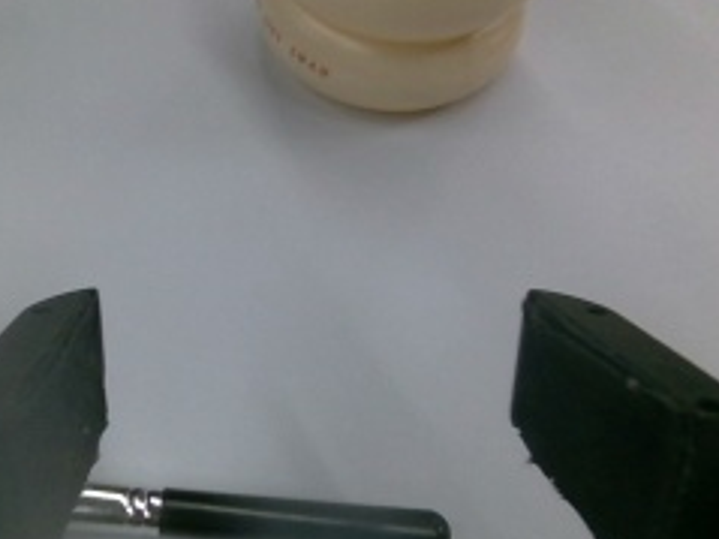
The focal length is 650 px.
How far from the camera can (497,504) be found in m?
0.182

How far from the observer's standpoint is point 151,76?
252 millimetres

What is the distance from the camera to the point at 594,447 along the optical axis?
0.087m

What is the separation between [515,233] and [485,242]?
1.1 centimetres

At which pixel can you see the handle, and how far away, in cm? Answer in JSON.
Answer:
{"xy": [296, 516], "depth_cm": 16.3}

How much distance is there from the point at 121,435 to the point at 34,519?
11.3cm

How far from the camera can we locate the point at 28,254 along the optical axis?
202 mm

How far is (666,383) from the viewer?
0.079 metres

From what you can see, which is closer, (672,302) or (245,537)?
(245,537)

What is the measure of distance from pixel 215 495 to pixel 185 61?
175mm

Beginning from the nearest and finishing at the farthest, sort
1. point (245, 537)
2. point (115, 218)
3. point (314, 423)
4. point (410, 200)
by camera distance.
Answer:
point (245, 537) → point (314, 423) → point (115, 218) → point (410, 200)

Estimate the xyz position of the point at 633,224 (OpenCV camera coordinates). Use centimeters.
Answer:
(9.2, -1.5, 24.1)

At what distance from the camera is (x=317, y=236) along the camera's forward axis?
0.221m

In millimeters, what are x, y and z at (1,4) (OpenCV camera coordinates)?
(-155, -116, 265)

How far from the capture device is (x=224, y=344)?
7.69 inches

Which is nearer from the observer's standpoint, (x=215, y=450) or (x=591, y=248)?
(x=215, y=450)

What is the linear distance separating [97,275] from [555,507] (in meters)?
0.151

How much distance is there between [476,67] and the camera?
24.3 cm
